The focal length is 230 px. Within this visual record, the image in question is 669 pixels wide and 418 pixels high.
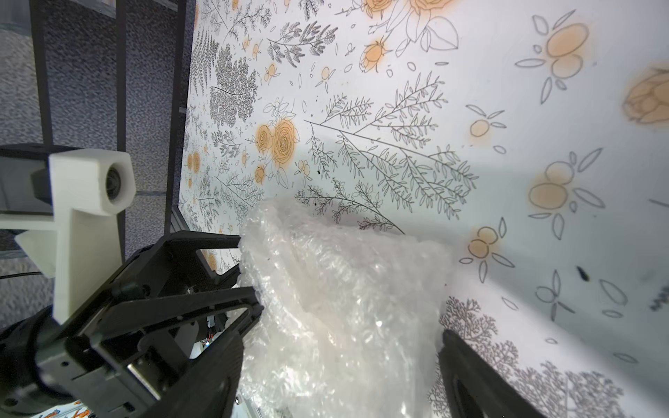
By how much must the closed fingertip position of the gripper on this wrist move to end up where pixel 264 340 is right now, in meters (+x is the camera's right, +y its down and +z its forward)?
(-0.042, 0.018, 0.038)

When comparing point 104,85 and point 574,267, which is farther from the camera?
point 104,85

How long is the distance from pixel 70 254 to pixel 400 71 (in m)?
0.21

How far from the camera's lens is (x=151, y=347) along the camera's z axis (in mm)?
120

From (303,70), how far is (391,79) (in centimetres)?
9.7

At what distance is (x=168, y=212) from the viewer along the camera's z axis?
55.9cm

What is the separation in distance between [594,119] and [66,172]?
23.4 centimetres

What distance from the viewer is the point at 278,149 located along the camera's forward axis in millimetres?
243

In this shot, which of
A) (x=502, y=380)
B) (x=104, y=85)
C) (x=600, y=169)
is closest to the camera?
(x=502, y=380)

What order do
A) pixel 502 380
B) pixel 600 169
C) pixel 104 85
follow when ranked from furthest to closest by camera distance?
pixel 104 85 → pixel 600 169 → pixel 502 380

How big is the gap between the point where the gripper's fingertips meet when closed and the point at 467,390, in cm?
4.6

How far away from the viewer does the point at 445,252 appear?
13.0cm

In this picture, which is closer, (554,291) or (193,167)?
(554,291)

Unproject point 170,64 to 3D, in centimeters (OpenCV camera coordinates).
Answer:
(-33.0, -26.9, 46.0)

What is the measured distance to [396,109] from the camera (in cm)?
15.1

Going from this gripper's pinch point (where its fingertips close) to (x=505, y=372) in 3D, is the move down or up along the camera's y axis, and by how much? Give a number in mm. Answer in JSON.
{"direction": "down", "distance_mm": 24}

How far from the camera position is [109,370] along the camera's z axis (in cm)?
11.4

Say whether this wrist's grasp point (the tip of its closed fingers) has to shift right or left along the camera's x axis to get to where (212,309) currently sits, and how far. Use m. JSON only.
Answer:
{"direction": "left", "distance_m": 0.073}

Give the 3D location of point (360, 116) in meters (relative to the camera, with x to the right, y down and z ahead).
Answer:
(0.017, -0.064, 0.170)

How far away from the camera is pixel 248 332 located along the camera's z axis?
5.39 inches

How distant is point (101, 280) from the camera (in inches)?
5.46

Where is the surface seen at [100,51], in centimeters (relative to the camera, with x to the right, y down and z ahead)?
(-40.8, -25.5, 40.1)

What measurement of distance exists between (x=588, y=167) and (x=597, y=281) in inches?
1.69

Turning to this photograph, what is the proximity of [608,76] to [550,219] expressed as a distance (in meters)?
0.06

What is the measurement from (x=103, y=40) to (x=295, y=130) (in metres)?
0.45

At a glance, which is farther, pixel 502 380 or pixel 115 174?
pixel 115 174

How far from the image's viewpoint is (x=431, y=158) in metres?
0.14
